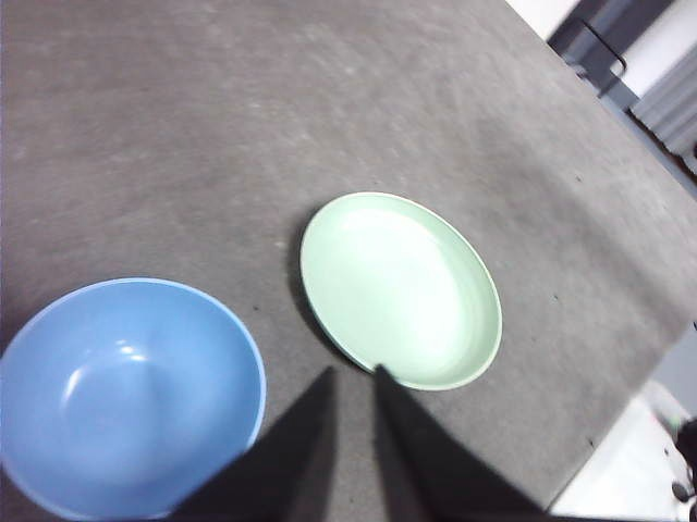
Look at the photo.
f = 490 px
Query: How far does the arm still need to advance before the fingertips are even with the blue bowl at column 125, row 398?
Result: 15.8 cm
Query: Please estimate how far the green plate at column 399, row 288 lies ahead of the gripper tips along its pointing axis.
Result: 32.0 cm
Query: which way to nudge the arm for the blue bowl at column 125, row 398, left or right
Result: left
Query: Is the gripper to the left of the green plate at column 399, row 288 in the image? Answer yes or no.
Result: yes
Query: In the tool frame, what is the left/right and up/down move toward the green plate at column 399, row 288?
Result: 3.9 cm right and 11.5 cm down
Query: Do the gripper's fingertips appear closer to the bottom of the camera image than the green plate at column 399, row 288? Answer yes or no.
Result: yes
